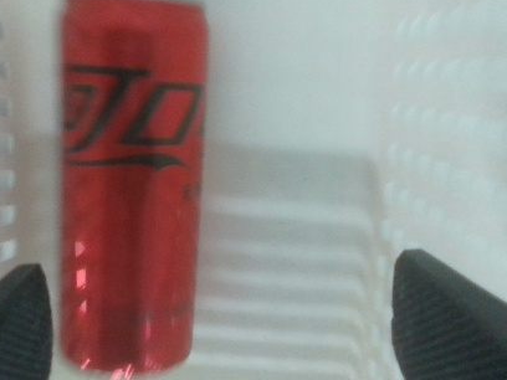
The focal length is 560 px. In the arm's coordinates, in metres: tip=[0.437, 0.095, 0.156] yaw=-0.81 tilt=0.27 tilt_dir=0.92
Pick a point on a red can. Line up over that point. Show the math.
Red can: at (132, 36)
Spot straight below the gripper: (232, 203)
Gap right in the image ≈ -0.030 m
Gap up in the image ≈ 0.064 m
Image right, in the arm's axes = (cos(yaw), sin(yaw)) = (cos(-0.81), sin(-0.81)) = (0.689, -0.724)
Image up, in the arm's axes = (-sin(yaw), cos(yaw)) = (0.724, 0.689)
Move = gap right × image right + gap up × image up = -0.030 × (0.689, -0.724) + 0.064 × (0.724, 0.689) = (0.026, 0.066) m
Goal = tip + move = (0.437, 0.095) + (0.026, 0.066) = (0.463, 0.161) m
Distance to move = √(0.026² + 0.066²) = 0.071 m
Lined up before the move (within 0.02 m)? 0.071 ≥ 0.02, so no
